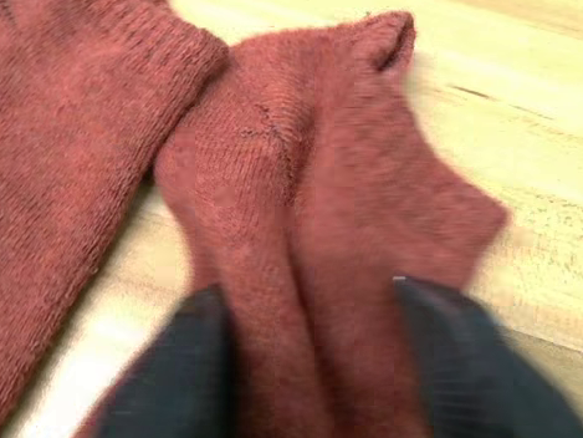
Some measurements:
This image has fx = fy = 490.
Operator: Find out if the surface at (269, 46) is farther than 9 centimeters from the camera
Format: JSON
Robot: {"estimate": true}
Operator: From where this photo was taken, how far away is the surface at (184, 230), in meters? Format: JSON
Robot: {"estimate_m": 0.107}
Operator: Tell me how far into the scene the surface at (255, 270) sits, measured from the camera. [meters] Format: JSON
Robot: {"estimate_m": 0.094}
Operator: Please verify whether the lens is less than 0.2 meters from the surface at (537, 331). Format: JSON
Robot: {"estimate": true}
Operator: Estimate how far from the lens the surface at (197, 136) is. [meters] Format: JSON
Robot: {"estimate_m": 0.116}
